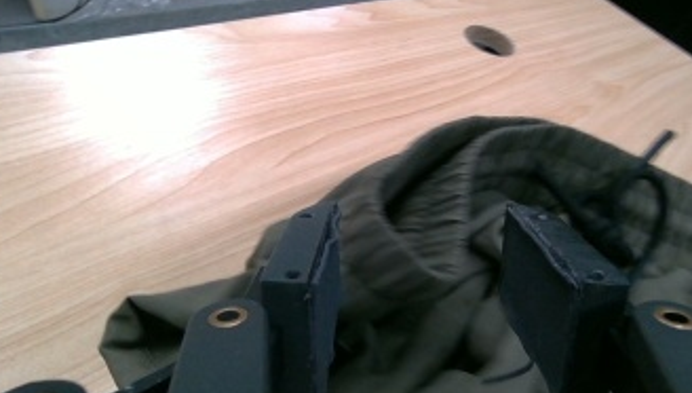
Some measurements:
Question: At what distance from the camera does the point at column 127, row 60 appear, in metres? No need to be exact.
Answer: Estimated at 0.30 metres.

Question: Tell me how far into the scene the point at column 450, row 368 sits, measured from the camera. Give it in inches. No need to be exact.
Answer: It's 8 inches away.

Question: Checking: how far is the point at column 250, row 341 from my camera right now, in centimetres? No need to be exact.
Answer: The point at column 250, row 341 sits about 6 centimetres away.

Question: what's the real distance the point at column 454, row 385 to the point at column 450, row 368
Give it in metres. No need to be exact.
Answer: Somewhere around 0.01 metres.

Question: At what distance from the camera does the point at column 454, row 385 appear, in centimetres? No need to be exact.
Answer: About 18 centimetres from the camera.

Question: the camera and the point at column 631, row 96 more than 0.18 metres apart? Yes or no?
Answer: Yes.

